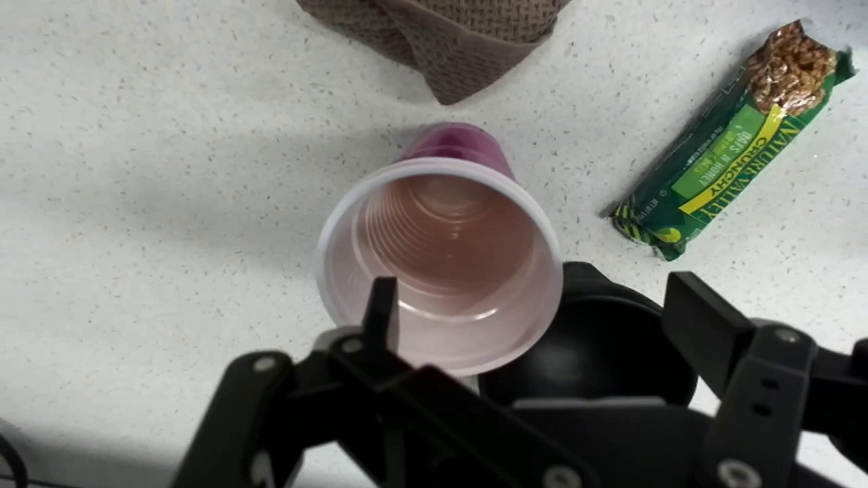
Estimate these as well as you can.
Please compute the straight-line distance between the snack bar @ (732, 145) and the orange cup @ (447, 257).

Roughly 6.1 in in a straight line.

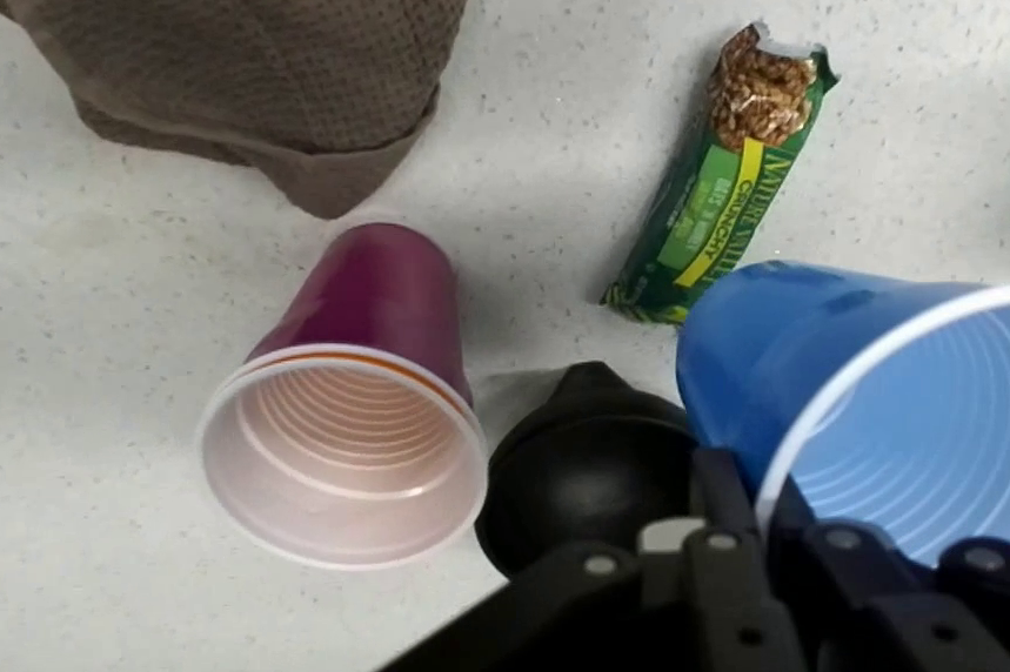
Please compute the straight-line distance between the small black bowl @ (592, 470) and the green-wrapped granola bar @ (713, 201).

Roughly 5.6 in in a straight line.

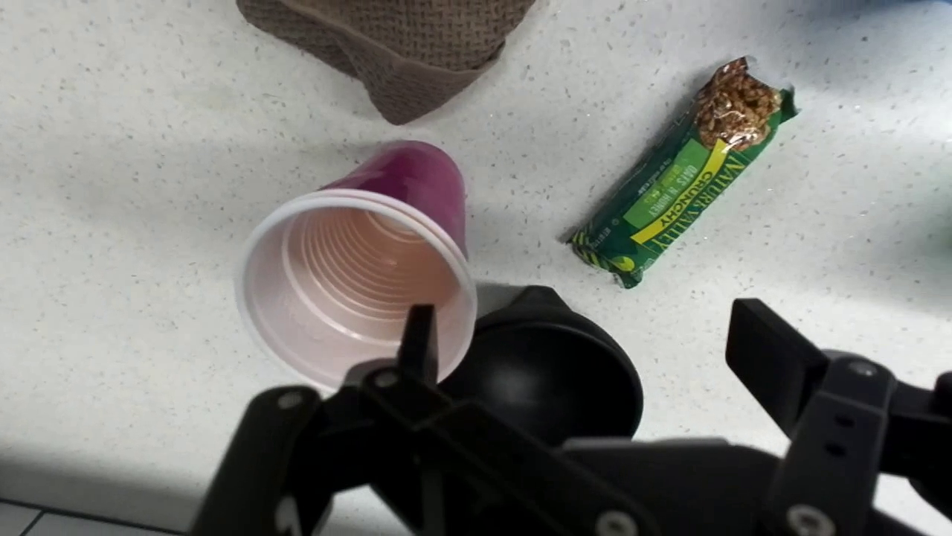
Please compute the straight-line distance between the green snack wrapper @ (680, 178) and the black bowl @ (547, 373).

Roughly 5.6 in in a straight line.

